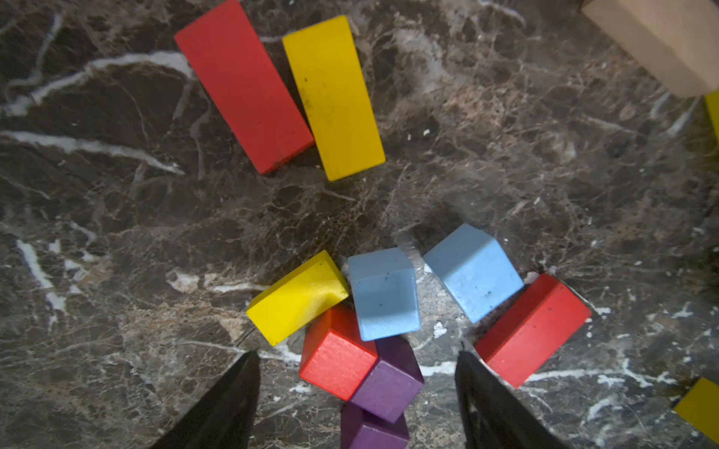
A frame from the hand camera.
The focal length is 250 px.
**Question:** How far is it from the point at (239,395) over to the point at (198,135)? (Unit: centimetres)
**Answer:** ~10.9 cm

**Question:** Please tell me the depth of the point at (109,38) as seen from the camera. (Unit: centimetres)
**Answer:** ~11.2 cm

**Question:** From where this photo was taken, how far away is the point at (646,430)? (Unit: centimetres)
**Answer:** ~18.6 cm

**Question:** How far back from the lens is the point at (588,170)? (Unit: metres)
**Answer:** ~0.140 m

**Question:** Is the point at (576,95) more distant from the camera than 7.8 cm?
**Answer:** yes

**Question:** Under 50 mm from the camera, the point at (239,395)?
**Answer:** no

